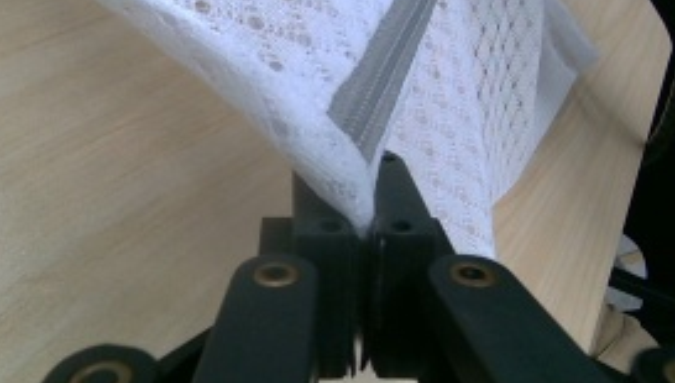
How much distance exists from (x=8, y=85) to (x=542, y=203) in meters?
0.22

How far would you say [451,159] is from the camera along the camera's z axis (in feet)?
0.60

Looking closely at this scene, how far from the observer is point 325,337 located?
79 mm

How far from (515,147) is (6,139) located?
190 mm

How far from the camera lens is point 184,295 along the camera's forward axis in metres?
0.12

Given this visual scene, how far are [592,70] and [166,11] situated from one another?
1.024 ft

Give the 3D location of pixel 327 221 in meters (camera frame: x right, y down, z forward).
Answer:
(-0.002, 0.004, 0.084)

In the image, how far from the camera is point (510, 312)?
0.07 metres

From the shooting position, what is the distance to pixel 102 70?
0.12 m

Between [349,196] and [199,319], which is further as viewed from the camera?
[199,319]

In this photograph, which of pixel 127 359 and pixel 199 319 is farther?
pixel 199 319

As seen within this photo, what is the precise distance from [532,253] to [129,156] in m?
0.17

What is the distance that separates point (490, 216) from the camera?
200 millimetres

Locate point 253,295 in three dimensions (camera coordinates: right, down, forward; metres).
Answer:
(-0.011, 0.013, 0.067)

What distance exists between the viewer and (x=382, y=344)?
0.270 ft

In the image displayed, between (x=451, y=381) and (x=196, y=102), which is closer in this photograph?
(x=451, y=381)

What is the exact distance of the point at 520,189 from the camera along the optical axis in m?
0.24

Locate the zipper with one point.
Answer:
[394,45]
